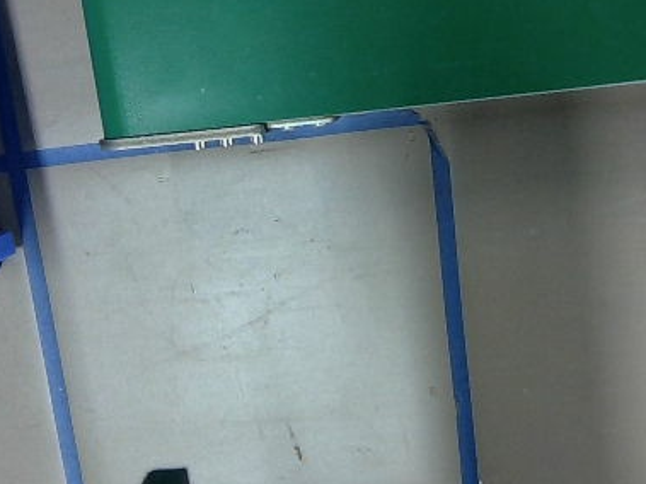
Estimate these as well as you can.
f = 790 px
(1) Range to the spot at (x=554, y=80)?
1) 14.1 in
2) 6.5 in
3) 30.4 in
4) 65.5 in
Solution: 1
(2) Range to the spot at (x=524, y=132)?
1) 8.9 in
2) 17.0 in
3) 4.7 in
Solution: 2
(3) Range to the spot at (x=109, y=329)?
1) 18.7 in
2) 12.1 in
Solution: 1
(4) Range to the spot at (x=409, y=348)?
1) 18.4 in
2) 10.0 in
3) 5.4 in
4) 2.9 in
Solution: 1
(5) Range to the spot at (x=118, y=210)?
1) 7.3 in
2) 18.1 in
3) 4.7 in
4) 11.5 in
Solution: 2
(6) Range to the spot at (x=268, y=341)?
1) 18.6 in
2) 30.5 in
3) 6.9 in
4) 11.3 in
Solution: 1
